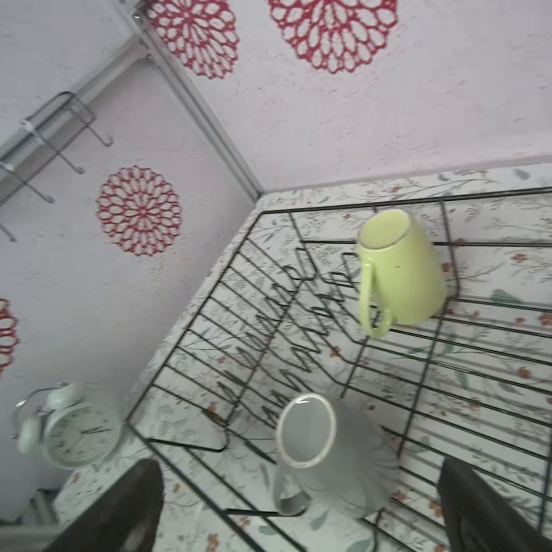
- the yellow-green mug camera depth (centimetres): 33.5
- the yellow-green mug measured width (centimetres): 8.3
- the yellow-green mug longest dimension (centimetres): 12.0
